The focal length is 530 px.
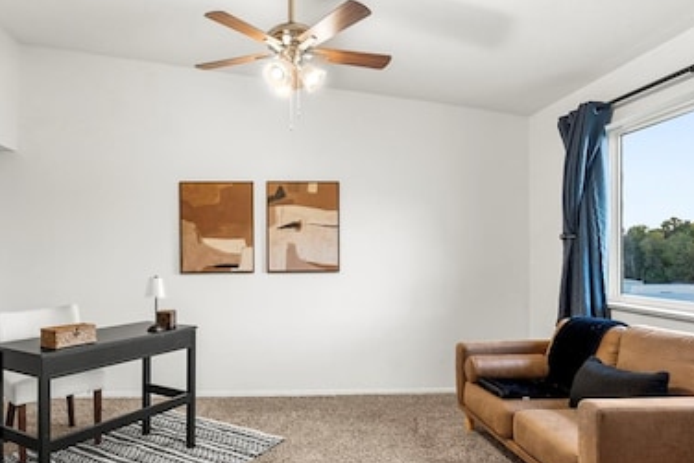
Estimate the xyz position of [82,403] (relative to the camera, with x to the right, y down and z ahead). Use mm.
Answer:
(-2219, 1434, 4184)

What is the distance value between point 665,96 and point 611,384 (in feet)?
5.89

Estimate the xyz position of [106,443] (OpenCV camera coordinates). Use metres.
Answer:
(-1.53, 1.35, 3.18)

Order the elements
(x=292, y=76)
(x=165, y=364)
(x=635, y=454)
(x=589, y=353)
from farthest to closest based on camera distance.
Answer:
(x=165, y=364) → (x=589, y=353) → (x=292, y=76) → (x=635, y=454)

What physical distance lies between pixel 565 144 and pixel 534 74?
1.91ft

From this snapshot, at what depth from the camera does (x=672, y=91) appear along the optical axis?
3380 millimetres

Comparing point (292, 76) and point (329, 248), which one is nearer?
point (292, 76)

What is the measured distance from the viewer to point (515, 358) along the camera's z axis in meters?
3.64

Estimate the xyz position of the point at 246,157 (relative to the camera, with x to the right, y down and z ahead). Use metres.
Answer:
(-0.89, -0.63, 4.60)

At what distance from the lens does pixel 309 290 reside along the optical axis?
183 inches

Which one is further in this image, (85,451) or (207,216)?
(207,216)

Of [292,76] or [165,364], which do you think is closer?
[292,76]

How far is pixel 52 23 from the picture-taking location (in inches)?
152

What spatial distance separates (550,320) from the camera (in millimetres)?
4607

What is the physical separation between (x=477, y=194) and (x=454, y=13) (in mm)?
1991

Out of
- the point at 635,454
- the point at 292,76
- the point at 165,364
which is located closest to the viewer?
the point at 635,454

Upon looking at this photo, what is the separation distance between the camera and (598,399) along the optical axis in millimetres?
2529

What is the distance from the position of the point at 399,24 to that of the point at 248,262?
7.32ft

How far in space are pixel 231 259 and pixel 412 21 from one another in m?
2.35

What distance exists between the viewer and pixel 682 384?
268 cm

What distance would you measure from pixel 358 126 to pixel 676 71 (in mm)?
2290

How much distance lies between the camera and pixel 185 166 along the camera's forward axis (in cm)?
452

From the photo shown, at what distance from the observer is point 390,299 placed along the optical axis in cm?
474
